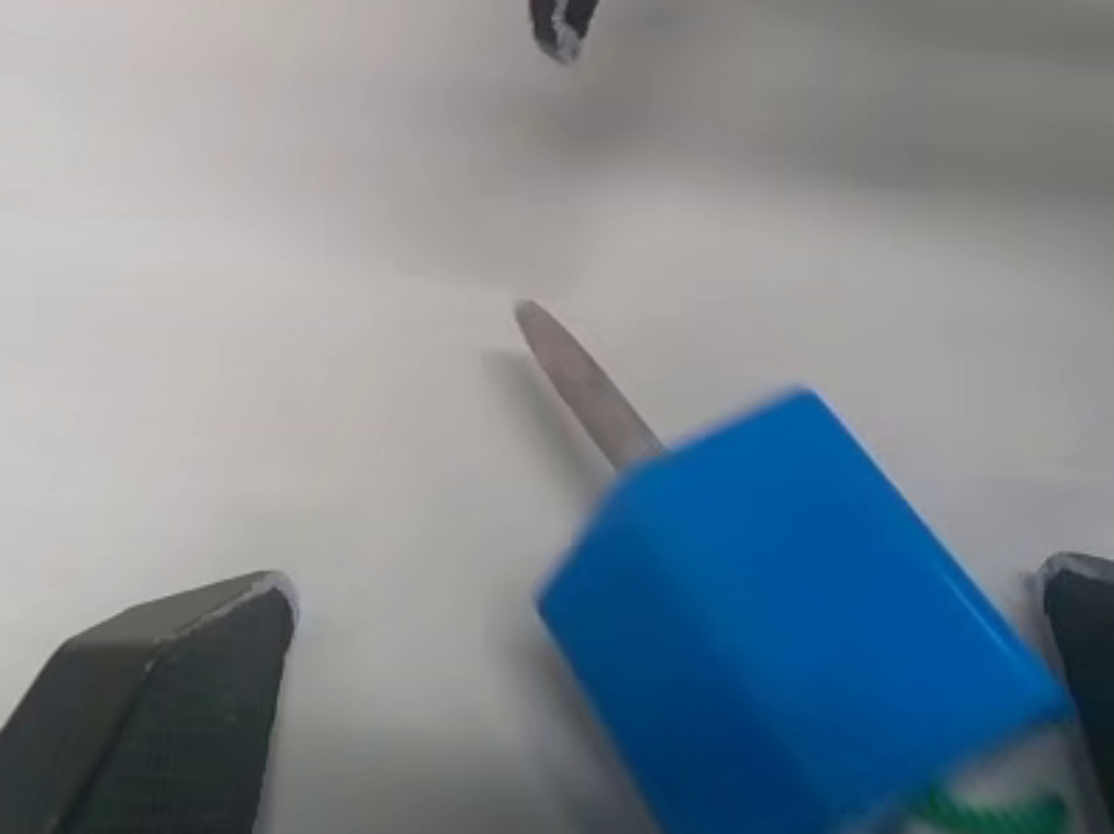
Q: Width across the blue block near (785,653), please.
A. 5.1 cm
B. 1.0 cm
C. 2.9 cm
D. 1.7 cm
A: C. 2.9 cm
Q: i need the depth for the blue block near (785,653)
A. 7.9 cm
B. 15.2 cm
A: A. 7.9 cm
